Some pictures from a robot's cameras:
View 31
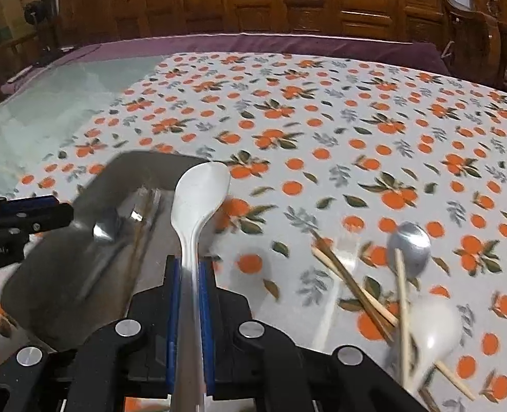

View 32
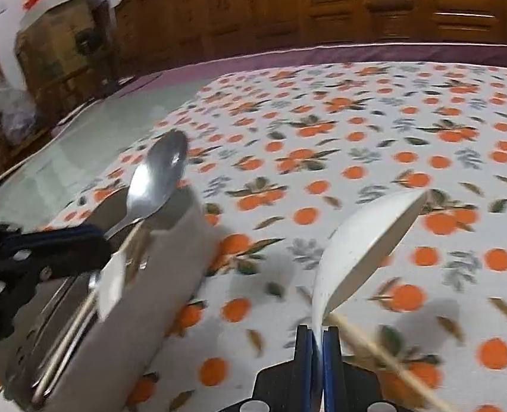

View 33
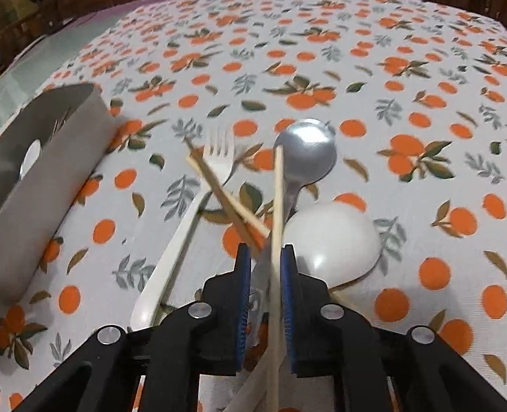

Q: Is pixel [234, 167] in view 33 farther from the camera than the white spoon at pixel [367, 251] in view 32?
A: Yes.
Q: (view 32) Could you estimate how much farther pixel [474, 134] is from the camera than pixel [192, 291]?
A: 59mm.
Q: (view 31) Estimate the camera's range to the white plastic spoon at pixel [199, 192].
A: 158mm.
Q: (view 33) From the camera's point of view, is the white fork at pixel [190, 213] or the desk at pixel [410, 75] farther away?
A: The desk.
